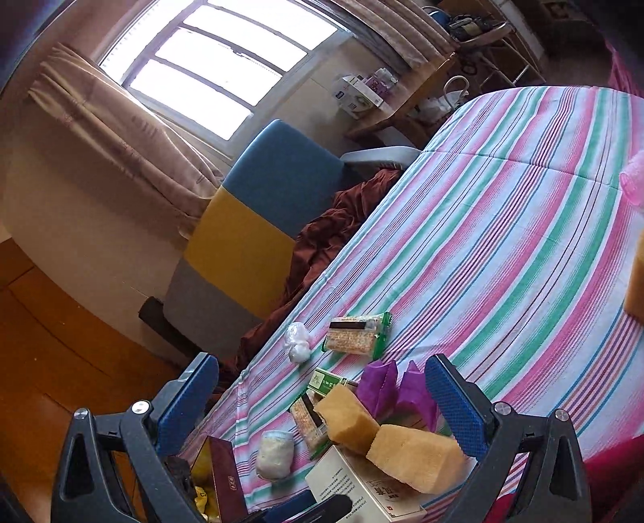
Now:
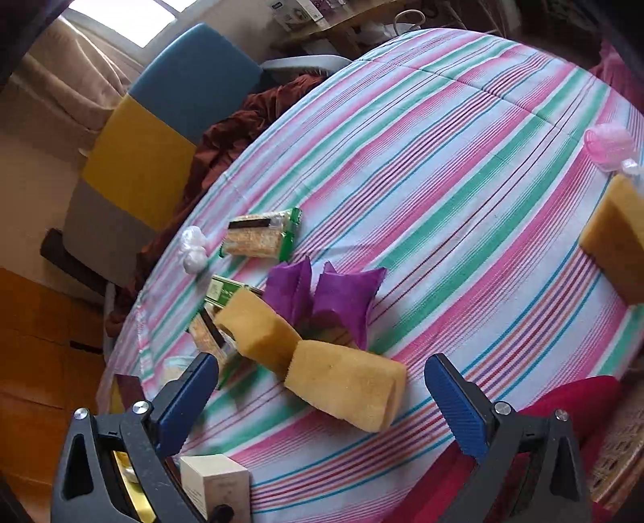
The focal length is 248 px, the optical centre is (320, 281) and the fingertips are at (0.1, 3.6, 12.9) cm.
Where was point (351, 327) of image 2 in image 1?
[425, 415]
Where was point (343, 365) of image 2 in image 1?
[412, 442]
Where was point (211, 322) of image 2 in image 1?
[312, 406]
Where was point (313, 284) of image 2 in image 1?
[399, 380]
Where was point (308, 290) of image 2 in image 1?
[394, 385]
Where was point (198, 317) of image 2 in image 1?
[299, 400]
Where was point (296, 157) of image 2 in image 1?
[385, 262]
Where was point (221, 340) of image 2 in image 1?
[318, 421]
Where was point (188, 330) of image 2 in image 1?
[289, 410]
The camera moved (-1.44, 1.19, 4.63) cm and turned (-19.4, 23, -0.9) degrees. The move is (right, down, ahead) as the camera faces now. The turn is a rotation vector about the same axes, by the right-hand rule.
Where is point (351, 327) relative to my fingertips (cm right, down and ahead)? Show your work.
Same point in image 1: (425, 415)
Lens distortion: too large to triangulate
Estimated depth ≈ 15.6 cm
Right of the camera = (x - centre x) * depth / focal length = (351 - 320) * 15.6 / 248 = 1.9 cm
Down from the camera = (y - centre y) * depth / focal length = (327 - 281) * 15.6 / 248 = 2.9 cm
Offset = (right, down, depth) - fingertips = (1.9, 2.9, 15.6) - (0.1, 3.6, 12.9) = (1.8, -0.7, 2.7) cm
Between the fingers? no
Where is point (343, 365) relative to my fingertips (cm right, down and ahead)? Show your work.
Same point in image 1: (412, 442)
Lens distortion: too large to triangulate
Estimated depth ≈ 12.1 cm
Right of the camera = (x - centre x) * depth / focal length = (343 - 320) * 12.1 / 248 = 1.1 cm
Down from the camera = (y - centre y) * depth / focal length = (365 - 281) * 12.1 / 248 = 4.1 cm
Offset = (right, down, depth) - fingertips = (1.1, 4.1, 12.1) - (0.1, 3.6, 12.9) = (1.0, 0.5, -0.8) cm
Between the fingers? yes
